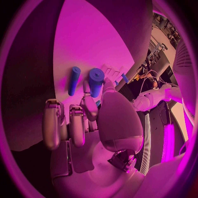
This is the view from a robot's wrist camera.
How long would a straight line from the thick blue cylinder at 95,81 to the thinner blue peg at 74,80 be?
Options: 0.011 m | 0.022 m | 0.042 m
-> 0.042 m
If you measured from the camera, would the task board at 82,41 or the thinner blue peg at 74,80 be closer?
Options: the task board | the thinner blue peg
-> the task board
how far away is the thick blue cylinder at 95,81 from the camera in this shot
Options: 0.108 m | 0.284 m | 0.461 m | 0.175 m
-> 0.108 m
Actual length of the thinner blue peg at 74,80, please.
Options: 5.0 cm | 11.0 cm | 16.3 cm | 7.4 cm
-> 5.0 cm
